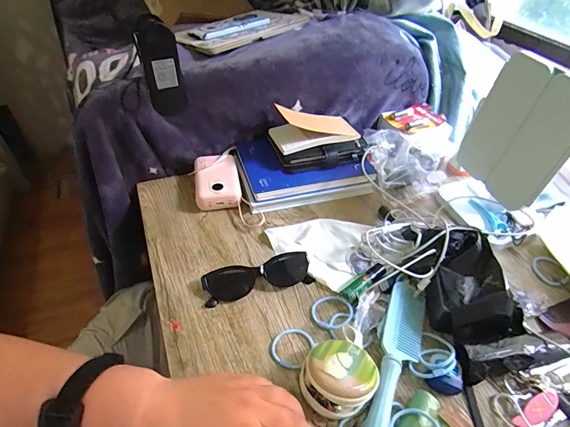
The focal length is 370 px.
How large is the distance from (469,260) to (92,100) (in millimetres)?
541

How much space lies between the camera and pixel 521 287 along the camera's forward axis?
48.9 cm

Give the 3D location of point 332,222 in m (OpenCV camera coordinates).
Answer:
(0.072, 0.013, 0.555)

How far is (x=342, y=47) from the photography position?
62.1cm

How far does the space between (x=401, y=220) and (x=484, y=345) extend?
0.602ft

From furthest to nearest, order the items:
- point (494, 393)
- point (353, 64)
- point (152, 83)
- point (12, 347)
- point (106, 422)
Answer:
1. point (353, 64)
2. point (152, 83)
3. point (494, 393)
4. point (12, 347)
5. point (106, 422)

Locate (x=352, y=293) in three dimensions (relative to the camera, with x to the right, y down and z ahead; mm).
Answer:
(83, 100, 454)

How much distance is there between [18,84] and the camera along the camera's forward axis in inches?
71.33

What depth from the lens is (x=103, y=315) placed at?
2.005ft

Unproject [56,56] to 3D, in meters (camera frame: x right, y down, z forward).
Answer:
(-1.138, -0.783, 1.819)

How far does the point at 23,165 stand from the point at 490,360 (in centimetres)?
230.4

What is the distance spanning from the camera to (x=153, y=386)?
1.035 feet

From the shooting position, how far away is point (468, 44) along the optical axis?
1174 millimetres

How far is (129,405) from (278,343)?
6.60 inches

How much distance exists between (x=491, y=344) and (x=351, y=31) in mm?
538

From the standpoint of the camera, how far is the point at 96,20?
1146 millimetres

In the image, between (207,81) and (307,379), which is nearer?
(307,379)

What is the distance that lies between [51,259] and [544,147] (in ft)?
5.095

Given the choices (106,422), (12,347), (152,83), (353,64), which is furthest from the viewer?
(353,64)

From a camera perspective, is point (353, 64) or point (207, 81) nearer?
point (207, 81)

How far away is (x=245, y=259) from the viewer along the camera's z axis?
506 mm

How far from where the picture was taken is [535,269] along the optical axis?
0.514 meters

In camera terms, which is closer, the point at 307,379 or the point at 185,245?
the point at 307,379
